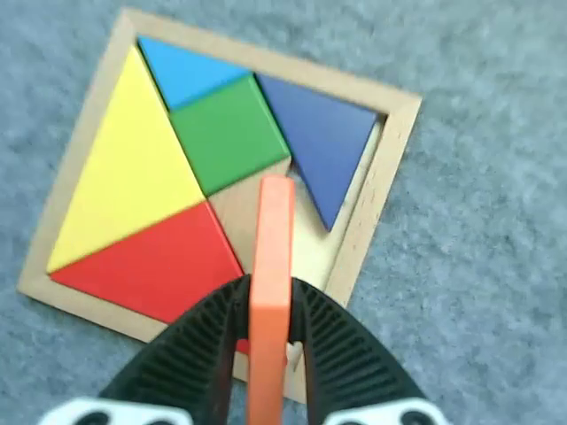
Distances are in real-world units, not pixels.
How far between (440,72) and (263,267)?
10.2 cm

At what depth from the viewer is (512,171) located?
0.480 feet

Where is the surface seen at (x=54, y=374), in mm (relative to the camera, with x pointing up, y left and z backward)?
(-64, 96, -160)

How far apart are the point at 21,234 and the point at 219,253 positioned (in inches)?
3.35

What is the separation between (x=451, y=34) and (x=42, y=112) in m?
0.166

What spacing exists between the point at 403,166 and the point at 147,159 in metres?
0.097

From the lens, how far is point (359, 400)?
0.261 ft

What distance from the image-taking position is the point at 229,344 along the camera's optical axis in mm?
103

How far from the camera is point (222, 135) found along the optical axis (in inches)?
5.93

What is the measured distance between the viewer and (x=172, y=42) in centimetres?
15.5

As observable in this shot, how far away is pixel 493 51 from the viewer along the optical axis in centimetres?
14.9

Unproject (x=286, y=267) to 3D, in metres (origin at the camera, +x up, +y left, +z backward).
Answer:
(-0.015, 0.002, -0.108)

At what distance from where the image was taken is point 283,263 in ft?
0.357

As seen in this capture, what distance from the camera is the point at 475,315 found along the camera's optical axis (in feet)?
0.477

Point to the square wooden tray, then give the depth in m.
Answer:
(392, 169), 0.145 m
